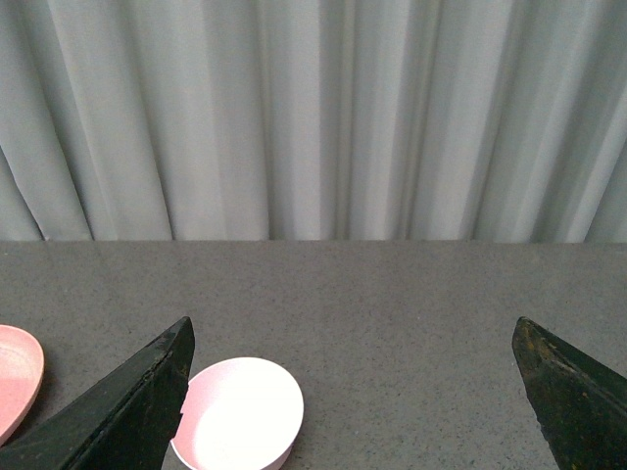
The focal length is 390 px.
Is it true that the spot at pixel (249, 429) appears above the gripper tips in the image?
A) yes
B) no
B
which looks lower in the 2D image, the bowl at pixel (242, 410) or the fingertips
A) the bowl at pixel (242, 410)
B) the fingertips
A
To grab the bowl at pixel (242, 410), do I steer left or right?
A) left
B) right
A
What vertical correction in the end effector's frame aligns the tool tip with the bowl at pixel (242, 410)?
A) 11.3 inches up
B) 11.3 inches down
B
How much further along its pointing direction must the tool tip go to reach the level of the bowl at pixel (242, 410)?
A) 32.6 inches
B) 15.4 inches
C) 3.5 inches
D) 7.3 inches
D
